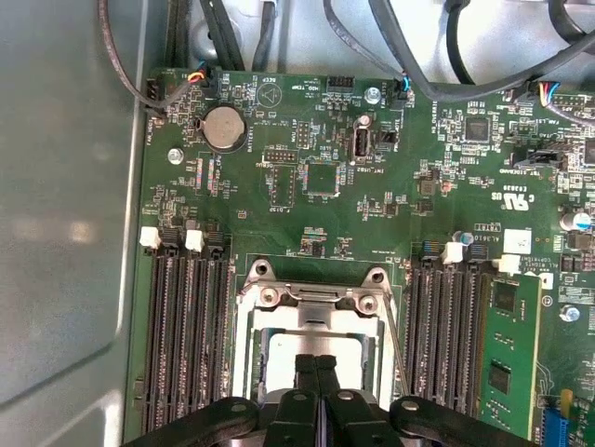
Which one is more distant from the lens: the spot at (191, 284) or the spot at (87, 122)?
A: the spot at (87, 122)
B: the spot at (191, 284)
B
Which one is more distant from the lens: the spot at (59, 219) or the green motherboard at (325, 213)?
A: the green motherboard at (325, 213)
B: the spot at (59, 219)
A
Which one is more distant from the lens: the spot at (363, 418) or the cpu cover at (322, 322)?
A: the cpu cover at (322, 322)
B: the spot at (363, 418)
A
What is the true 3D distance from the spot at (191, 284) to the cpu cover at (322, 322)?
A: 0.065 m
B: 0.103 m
A
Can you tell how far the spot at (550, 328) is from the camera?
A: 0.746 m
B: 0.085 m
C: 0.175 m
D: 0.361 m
C
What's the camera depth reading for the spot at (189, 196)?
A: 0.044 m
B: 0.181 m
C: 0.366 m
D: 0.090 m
B
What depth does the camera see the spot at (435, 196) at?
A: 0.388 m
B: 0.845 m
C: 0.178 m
C
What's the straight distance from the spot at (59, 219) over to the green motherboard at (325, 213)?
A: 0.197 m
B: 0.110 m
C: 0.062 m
B
